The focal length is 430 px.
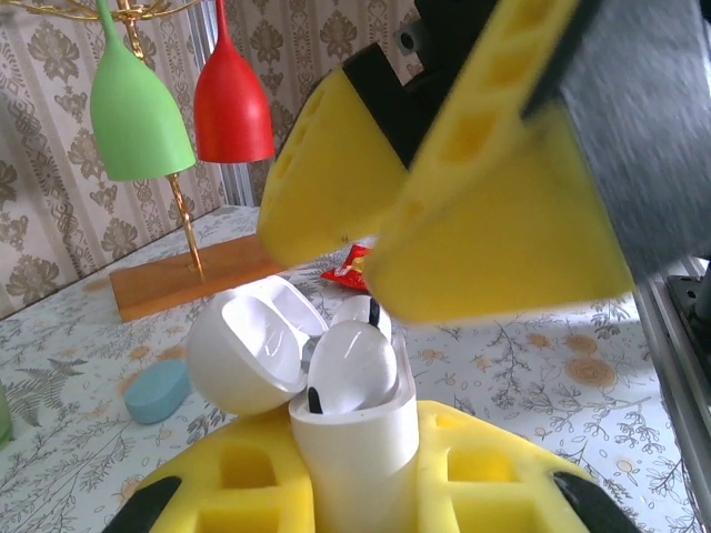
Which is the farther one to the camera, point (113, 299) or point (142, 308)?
point (113, 299)

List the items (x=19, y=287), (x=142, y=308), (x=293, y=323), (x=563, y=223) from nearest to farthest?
(x=563, y=223) → (x=293, y=323) → (x=142, y=308) → (x=19, y=287)

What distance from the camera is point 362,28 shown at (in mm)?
698

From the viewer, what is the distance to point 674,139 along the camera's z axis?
2.50 inches

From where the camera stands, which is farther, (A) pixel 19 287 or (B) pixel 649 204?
(A) pixel 19 287

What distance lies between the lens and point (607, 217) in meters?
0.060

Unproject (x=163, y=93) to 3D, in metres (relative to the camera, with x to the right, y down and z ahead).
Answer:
(-0.180, -0.160, 0.395)

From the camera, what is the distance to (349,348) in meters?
0.071

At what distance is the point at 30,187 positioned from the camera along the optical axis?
55.8cm

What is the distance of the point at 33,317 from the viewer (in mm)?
529

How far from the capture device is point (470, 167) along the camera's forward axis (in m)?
0.063

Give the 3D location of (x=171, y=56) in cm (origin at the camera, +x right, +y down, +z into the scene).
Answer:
(-32.4, -36.4, 74.0)

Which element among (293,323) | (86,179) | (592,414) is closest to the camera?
(293,323)

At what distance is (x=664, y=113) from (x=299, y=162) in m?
0.095

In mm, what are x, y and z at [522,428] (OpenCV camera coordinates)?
(123, 121, 324)

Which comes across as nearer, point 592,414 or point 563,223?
point 563,223

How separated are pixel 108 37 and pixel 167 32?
1.391ft

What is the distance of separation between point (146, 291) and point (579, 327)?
49.5 cm

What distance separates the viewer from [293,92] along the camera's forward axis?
2.586ft

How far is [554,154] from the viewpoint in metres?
0.056

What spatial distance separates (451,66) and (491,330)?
0.349 m

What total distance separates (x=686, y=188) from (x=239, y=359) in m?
0.073

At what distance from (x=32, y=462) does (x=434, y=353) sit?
33.8cm
